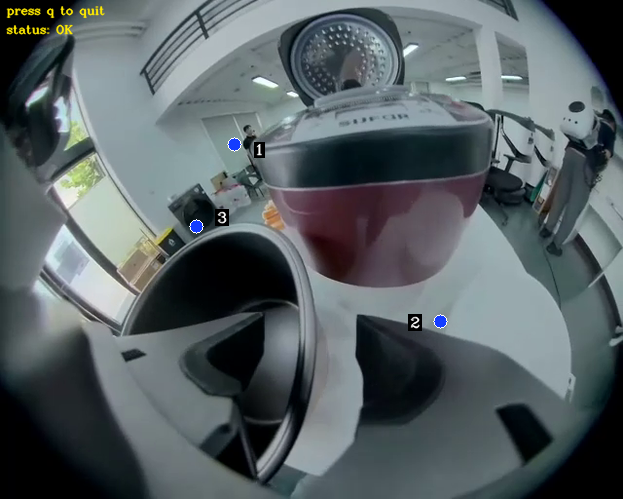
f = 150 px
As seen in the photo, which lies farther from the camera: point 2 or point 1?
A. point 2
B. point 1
B
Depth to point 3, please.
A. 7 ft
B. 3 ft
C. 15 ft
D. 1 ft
A
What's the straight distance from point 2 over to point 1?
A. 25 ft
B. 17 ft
B
